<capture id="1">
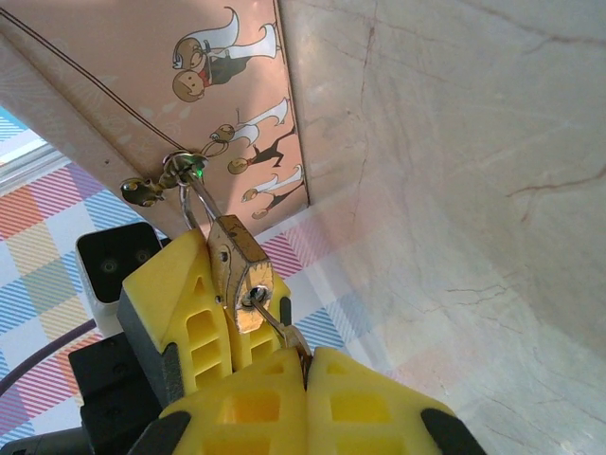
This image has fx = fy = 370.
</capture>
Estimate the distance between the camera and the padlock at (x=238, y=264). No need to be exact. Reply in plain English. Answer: That's 116 millimeters.
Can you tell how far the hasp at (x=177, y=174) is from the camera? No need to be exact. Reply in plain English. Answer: 149 millimeters, roughly.
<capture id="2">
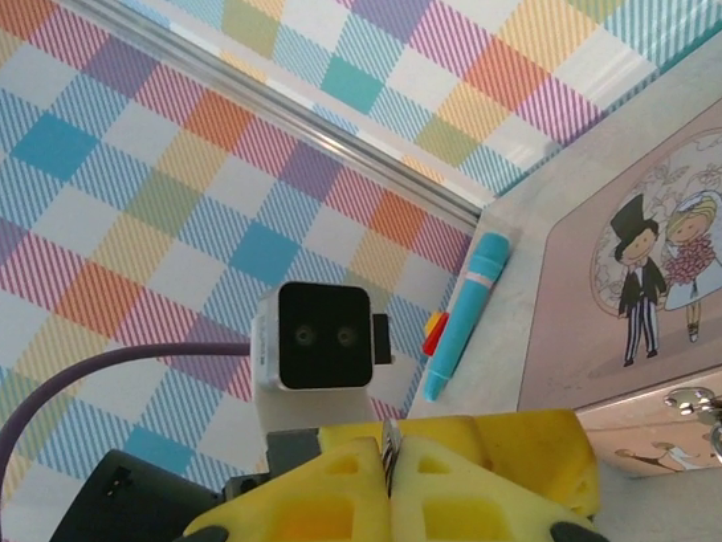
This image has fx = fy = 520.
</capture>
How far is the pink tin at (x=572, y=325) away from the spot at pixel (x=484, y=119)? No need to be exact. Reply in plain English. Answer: About 514 millimeters apart.
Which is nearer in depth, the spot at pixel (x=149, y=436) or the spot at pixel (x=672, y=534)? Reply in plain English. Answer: The spot at pixel (x=672, y=534), I think.
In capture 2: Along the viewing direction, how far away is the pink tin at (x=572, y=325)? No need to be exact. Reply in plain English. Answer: The pink tin at (x=572, y=325) sits about 324 millimeters away.
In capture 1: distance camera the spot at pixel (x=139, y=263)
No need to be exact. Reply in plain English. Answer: The camera is 207 millimeters from the spot at pixel (x=139, y=263).
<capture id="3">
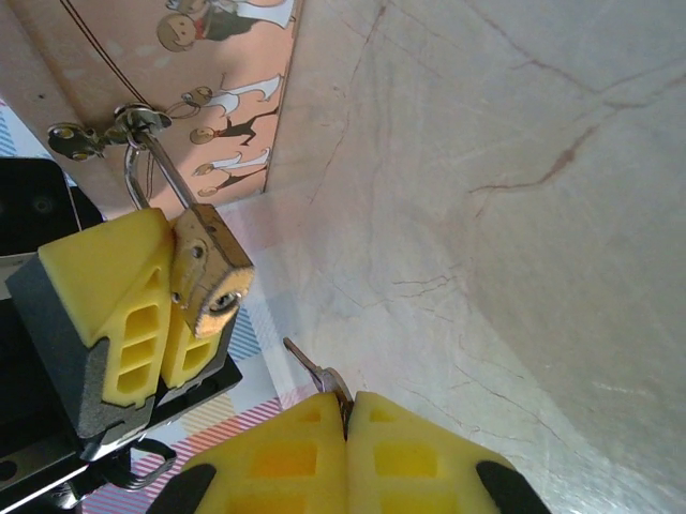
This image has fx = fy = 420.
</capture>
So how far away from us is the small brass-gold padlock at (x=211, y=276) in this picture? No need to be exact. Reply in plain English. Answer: That's 113 millimeters.
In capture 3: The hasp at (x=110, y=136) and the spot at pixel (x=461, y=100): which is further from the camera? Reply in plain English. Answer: The hasp at (x=110, y=136), I'd say.
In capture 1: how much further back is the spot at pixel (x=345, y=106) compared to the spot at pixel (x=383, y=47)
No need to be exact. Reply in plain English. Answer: It's 36 millimeters farther away.
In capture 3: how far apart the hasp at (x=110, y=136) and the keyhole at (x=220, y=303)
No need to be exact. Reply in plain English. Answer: Approximately 66 millimeters.
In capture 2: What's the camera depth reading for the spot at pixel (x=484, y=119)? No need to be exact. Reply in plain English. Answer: It's roughly 766 millimeters from the lens.
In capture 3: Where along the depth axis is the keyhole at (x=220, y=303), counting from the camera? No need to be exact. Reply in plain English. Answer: The depth is 121 millimeters.
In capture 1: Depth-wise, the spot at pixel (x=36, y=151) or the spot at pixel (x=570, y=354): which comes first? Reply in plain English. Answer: The spot at pixel (x=570, y=354) is the nearer one.
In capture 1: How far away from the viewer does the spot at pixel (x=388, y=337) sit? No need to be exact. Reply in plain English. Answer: 243 millimeters.
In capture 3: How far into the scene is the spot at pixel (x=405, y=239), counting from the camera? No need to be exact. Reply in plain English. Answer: The spot at pixel (x=405, y=239) sits about 117 millimeters away.
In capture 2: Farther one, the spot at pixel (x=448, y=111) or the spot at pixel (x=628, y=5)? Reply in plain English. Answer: It's the spot at pixel (x=448, y=111).
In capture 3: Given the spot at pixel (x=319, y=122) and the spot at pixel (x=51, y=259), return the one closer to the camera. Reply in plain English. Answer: The spot at pixel (x=51, y=259) is nearer.
